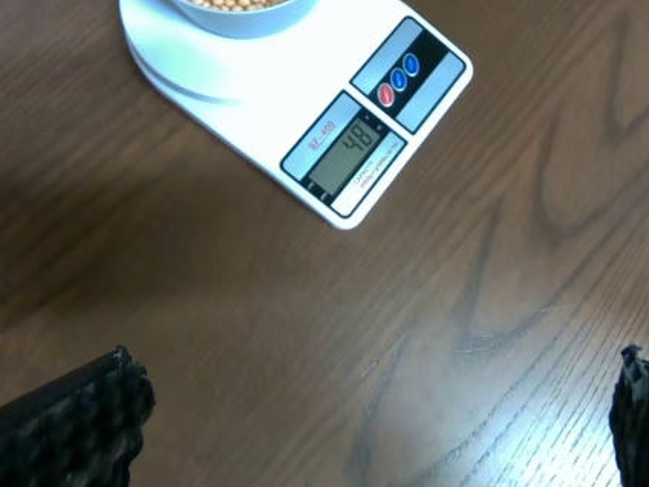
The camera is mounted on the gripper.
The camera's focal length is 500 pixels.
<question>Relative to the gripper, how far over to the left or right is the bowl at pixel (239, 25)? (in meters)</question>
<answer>0.080 left</answer>
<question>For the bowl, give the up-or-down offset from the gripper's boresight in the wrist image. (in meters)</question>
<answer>0.044 up</answer>
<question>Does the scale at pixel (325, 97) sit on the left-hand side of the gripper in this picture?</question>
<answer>Yes</answer>
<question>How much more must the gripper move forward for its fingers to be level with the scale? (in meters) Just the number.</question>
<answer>0.252</answer>
